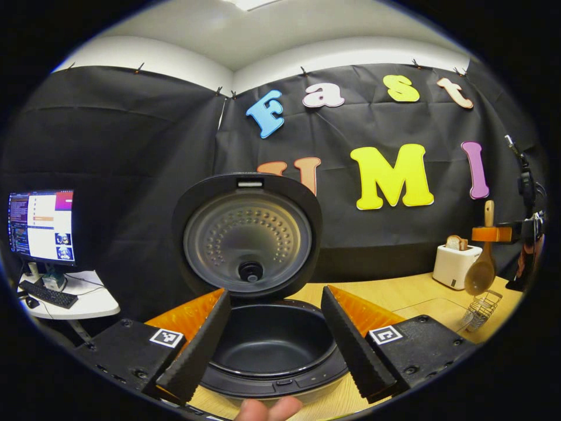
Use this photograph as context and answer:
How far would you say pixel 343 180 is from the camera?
0.723 meters

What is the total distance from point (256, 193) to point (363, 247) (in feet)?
1.955

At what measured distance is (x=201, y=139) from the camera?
92.4cm

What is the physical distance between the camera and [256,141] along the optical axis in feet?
3.076

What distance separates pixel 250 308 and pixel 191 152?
920mm

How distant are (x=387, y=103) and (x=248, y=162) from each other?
0.780m

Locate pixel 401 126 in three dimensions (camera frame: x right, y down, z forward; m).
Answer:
(0.512, -0.406, 0.586)

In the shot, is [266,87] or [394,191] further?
[266,87]

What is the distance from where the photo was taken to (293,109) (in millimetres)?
838

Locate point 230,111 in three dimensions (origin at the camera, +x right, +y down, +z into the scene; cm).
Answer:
(-31.5, -72.1, 100.2)

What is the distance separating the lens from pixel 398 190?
608 mm

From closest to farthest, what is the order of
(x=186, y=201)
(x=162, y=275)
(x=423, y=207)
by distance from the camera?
(x=186, y=201) < (x=423, y=207) < (x=162, y=275)

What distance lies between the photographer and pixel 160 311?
2.215ft

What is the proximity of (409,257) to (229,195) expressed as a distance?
28.85 inches

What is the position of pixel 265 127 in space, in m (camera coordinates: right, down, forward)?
(-0.078, -0.507, 0.910)

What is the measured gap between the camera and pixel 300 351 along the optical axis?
9.39 inches

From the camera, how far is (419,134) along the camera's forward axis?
0.546 metres

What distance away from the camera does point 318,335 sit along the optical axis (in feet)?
0.750

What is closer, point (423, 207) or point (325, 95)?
point (423, 207)

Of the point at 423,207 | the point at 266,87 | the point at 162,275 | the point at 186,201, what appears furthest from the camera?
the point at 266,87

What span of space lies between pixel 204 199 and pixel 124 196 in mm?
736

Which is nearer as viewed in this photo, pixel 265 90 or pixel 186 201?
pixel 186 201
